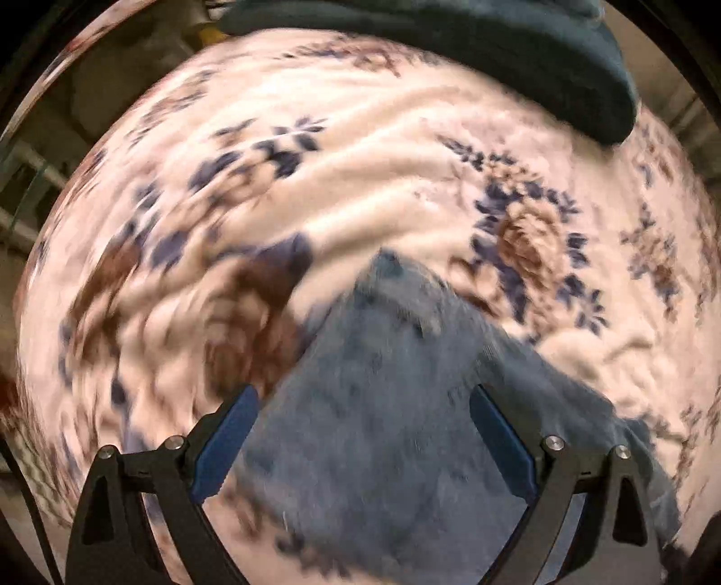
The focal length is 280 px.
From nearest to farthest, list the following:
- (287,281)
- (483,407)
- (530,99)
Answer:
(483,407)
(287,281)
(530,99)

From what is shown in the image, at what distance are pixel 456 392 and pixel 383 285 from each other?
82 millimetres

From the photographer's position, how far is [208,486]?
6.1 cm

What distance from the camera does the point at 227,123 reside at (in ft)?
0.731

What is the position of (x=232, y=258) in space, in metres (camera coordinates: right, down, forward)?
(-0.095, -0.035, 0.186)

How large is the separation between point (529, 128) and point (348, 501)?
45.2 cm

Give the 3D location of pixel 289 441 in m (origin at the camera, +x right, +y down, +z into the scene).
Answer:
(-0.045, 0.082, 0.152)

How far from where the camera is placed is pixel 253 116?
8.92 inches

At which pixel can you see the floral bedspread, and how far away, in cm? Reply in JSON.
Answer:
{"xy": [361, 135], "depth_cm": 22.9}

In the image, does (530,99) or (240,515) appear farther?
(530,99)

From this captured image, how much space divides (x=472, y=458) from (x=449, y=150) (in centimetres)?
27.2

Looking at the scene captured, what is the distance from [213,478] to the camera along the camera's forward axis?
6.6 centimetres

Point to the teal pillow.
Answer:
[496, 45]

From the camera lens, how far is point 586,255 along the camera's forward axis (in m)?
0.242

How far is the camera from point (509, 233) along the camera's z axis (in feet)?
0.762

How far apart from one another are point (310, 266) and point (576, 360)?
26.1cm

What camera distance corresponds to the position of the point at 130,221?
18.5cm

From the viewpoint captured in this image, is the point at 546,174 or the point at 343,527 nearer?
the point at 343,527

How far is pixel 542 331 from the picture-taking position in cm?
21.9
